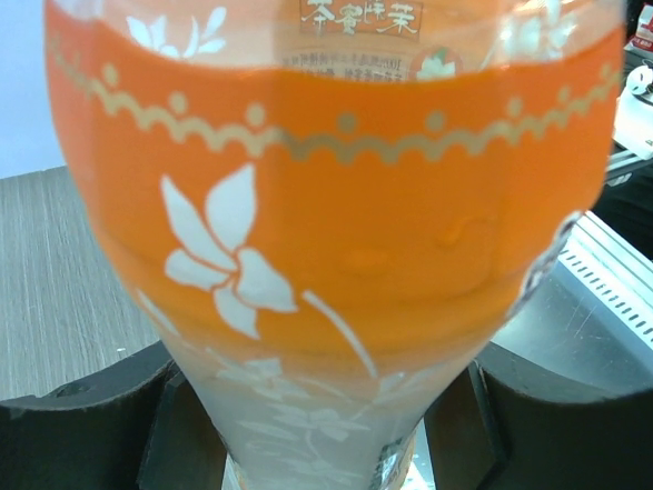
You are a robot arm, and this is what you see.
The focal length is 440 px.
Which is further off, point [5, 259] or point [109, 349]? point [5, 259]
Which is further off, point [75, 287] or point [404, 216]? point [75, 287]
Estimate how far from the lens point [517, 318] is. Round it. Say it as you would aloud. fifty-four centimetres
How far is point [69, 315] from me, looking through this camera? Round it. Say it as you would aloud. fifty centimetres
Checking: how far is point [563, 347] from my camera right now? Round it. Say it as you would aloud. fifty-one centimetres
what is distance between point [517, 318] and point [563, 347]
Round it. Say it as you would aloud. six centimetres
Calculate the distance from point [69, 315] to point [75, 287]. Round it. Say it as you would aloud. four centimetres
